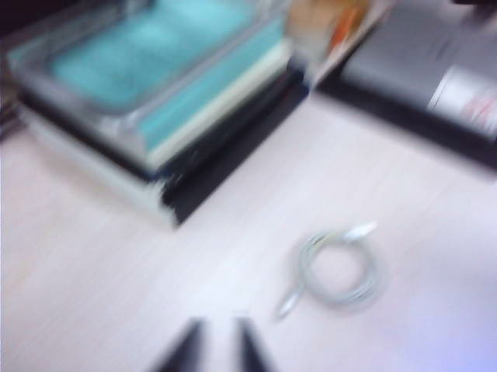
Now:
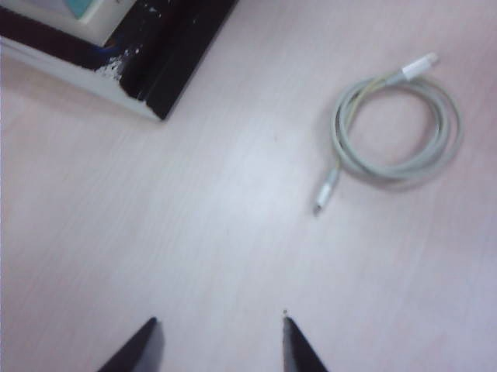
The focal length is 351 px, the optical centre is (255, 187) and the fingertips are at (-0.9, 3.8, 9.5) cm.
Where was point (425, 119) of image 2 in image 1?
[363, 266]
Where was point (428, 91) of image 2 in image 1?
[366, 247]
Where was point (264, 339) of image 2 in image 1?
out of view
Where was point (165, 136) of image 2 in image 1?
[174, 240]
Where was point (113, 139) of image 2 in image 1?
[134, 233]
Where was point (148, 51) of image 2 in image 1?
[185, 179]
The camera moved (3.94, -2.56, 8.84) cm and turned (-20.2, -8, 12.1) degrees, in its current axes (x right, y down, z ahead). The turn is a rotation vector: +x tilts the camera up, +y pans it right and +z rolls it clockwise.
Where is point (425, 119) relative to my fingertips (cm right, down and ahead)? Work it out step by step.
Same point in image 1: (363, 266)
Lens distortion: small
With the camera's turn undone = (363, 266) rotated by (20.2, 8, -12.1) degrees = (421, 111)
Disparity in y = 111 - 119 = -8 px, too small to triangulate
Depth by eye: about 24.0 cm
Right of the camera = (x - centre x) * depth / focal length = (425 - 255) * 24.0 / 351 = 11.6 cm
Down from the camera = (y - centre y) * depth / focal length = (119 - 187) * 24.0 / 351 = -4.6 cm
Offset = (right, down, depth) - fingertips = (11.6, -4.6, 24.0) - (-0.9, 3.8, 9.5) = (12.5, -8.4, 14.5) cm
Would the fingertips close on that exact spot? no
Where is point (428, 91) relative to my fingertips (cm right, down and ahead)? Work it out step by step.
Same point in image 1: (366, 247)
Lens distortion: small
With the camera's turn undone = (366, 247) rotated by (20.2, 8, -12.1) degrees = (422, 90)
Disparity in x = 422 - 428 = -6 px, too small to triangulate
Depth by eye: about 24.5 cm
Right of the camera = (x - centre x) * depth / focal length = (428 - 255) * 24.5 / 351 = 12.1 cm
Down from the camera = (y - centre y) * depth / focal length = (91 - 187) * 24.5 / 351 = -6.7 cm
Offset = (right, down, depth) - fingertips = (12.1, -6.7, 24.5) - (-0.9, 3.8, 9.5) = (13.0, -10.5, 15.0) cm
Would the fingertips close on that exact spot? no
